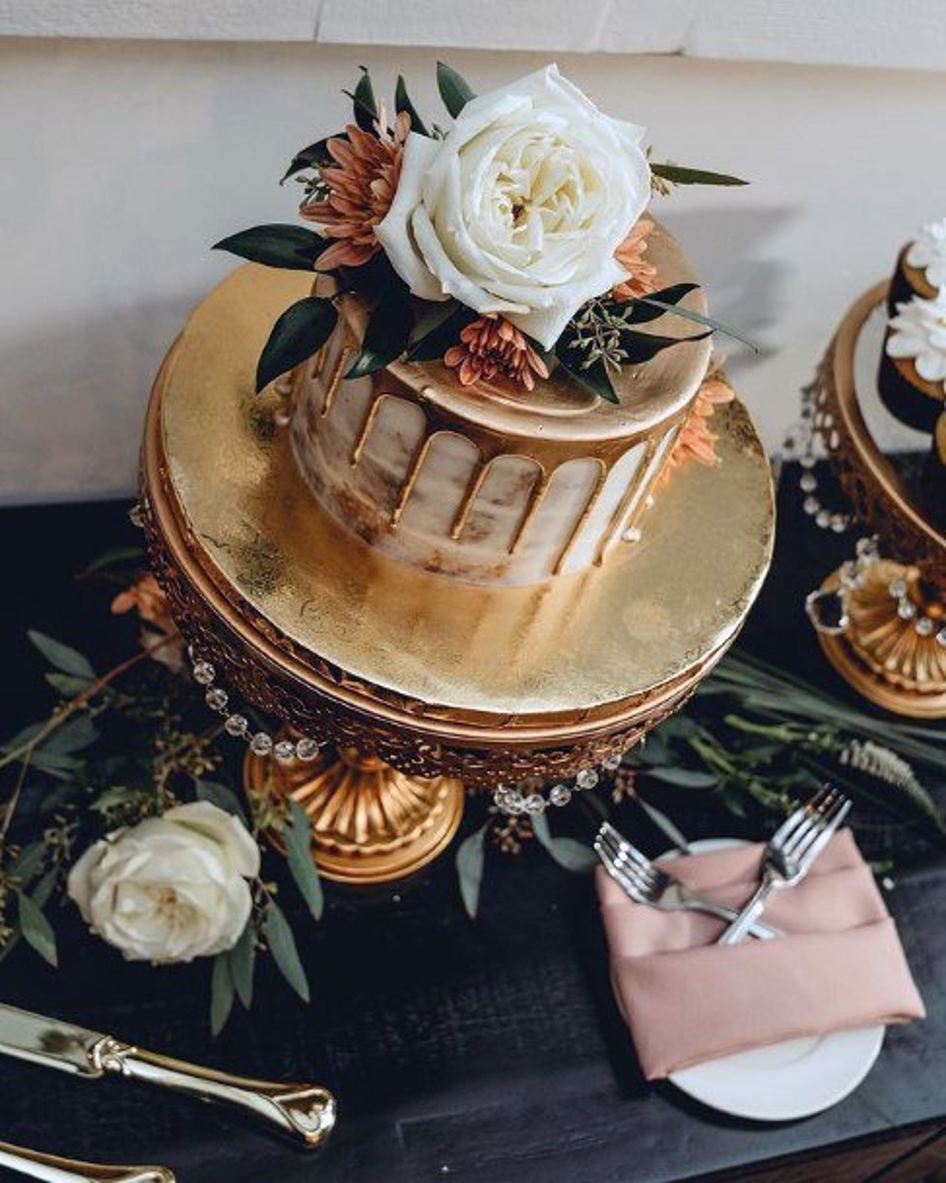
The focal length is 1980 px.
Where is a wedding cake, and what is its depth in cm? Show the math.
Pixel: (488, 331)
Edge pixels: (449, 70), (527, 583)
Apparent size = √((527 - 449)² + (583 - 70)²) = 519 px
Actual size ≈ 25.5 cm
Distance from the camera = focal length · actual size / apparent size = 1980 · 25.5 / 519 = 97.3 cm
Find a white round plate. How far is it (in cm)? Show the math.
Pixel: (781, 1063)
Edge pixels: (659, 859), (814, 1112)
Apparent size = √((814 - 659)² + (1112 - 859)²) = 297 px
Actual size ≈ 17.5 cm
Distance from the camera = focal length · actual size / apparent size = 1980 · 17.5 / 297 = 116.7 cm
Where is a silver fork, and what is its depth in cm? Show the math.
Pixel: (659, 882)
Edge pixels: (595, 845), (768, 939)
Apparent size = √((768 - 595)² + (939 - 845)²) = 197 px
Actual size ≈ 12.2 cm
Distance from the camera = focal length · actual size / apparent size = 1980 · 12.2 / 197 = 122.6 cm
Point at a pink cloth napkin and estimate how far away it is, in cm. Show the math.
Pixel: (756, 974)
Edge pixels: (612, 978), (896, 943)
Apparent size = √((896 - 612)² + (978 - 943)²) = 286 px
Actual size ≈ 17.1 cm
Distance from the camera = focal length · actual size / apparent size = 1980 · 17.1 / 286 = 118.4 cm
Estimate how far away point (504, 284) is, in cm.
92.4
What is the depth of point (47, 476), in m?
1.348
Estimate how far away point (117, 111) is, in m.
1.122
